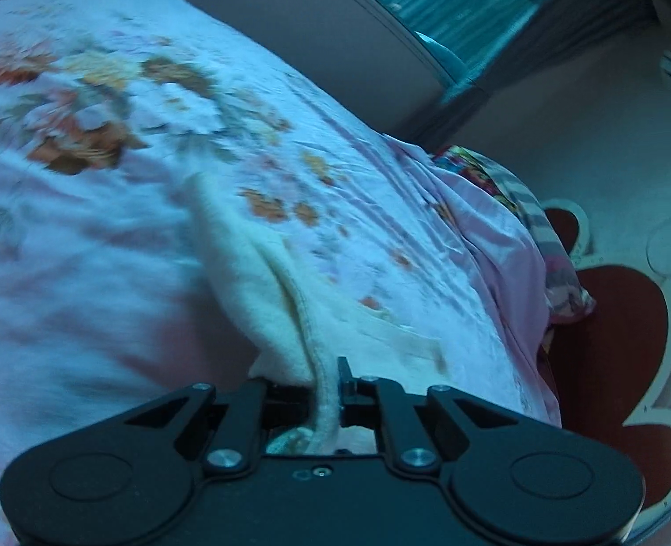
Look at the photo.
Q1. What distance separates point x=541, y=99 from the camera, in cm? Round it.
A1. 158

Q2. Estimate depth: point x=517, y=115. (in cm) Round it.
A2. 166

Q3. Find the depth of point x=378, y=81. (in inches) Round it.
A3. 61

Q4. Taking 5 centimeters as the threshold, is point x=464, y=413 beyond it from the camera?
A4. yes

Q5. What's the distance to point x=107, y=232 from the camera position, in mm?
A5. 190

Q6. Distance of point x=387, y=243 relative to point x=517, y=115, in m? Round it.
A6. 1.83

